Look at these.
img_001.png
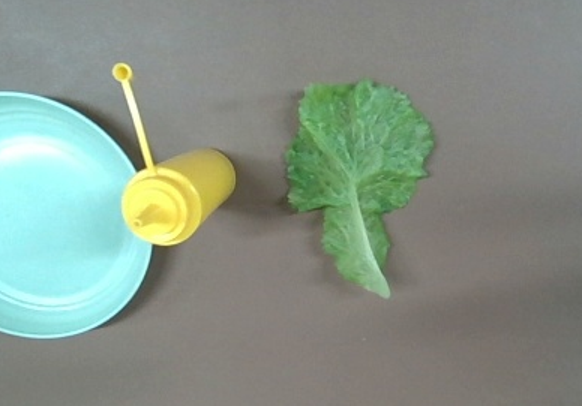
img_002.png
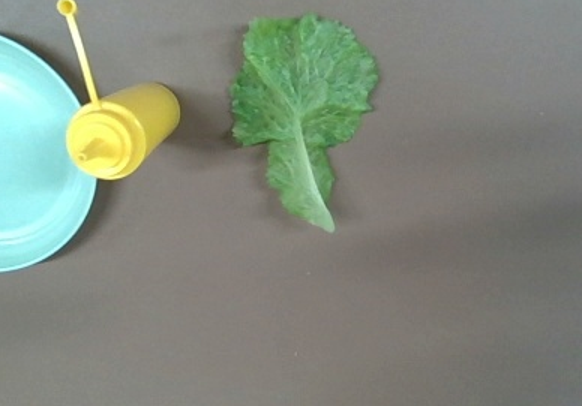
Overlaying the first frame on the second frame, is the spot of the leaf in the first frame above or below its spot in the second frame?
below
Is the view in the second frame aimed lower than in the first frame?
yes
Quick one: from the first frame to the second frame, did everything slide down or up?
up
